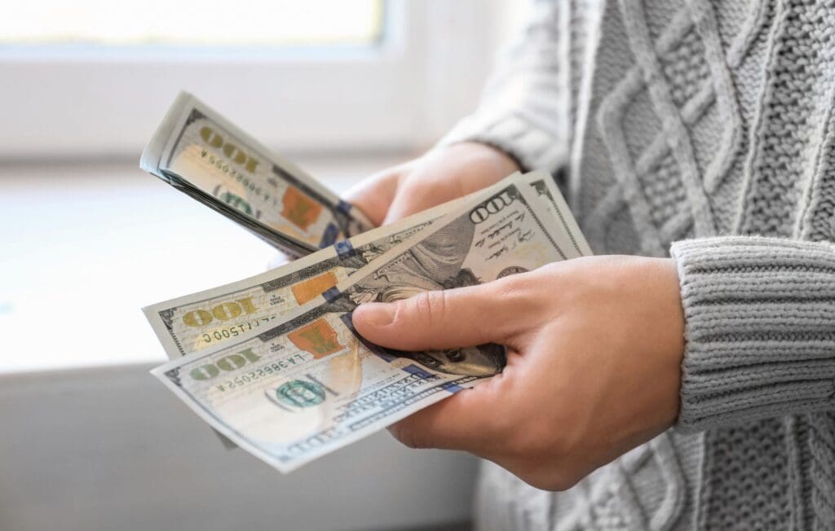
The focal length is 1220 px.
The distance of the hundred dollar bill near (297, 283) from the fanned banknote near (349, 373) is about 2.0 inches.
Relative to the camera, the spot at pixel (800, 265) sits at a depth of 16.2 inches.
The stack of banknotes near (308, 304) has a depth from the camera of 17.7 inches.
